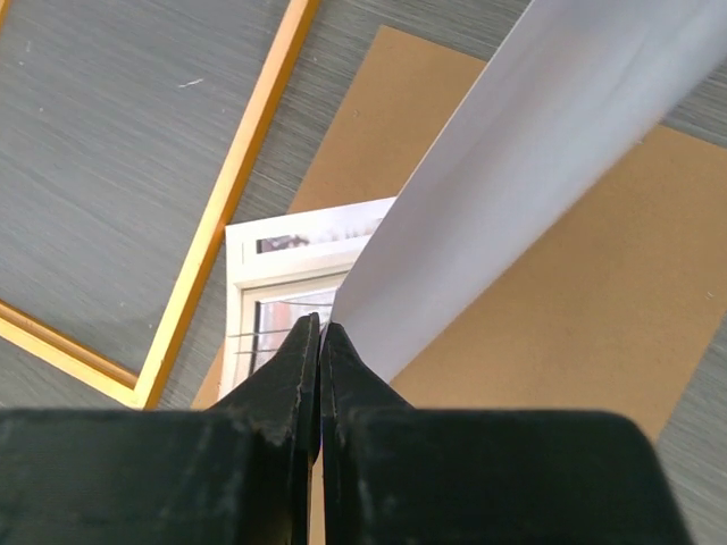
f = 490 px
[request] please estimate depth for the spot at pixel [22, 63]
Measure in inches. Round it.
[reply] approximately 18 inches
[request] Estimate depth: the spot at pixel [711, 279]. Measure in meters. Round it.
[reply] approximately 0.34 meters
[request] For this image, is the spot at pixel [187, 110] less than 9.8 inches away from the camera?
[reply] nope
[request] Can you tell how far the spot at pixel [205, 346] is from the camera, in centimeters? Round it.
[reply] approximately 40 centimeters
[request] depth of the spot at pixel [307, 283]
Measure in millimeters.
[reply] approximately 386 millimeters
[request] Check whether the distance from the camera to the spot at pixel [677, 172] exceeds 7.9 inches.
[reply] yep
